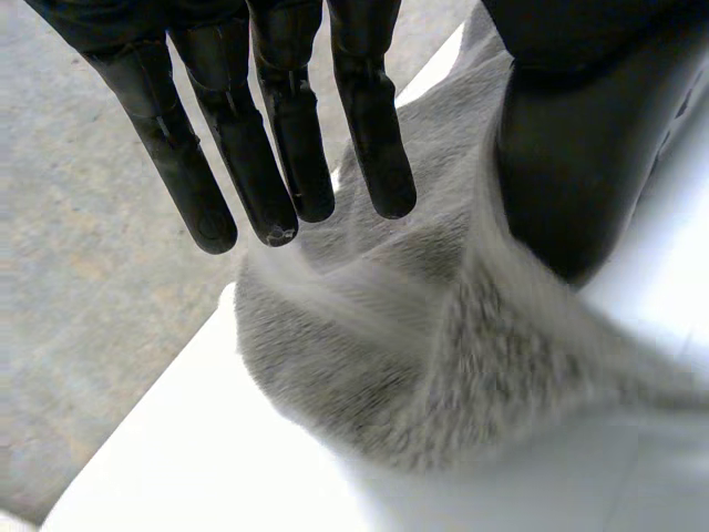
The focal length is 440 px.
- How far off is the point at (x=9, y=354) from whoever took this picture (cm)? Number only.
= 48.0
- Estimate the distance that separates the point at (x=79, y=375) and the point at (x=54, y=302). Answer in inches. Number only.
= 3.6
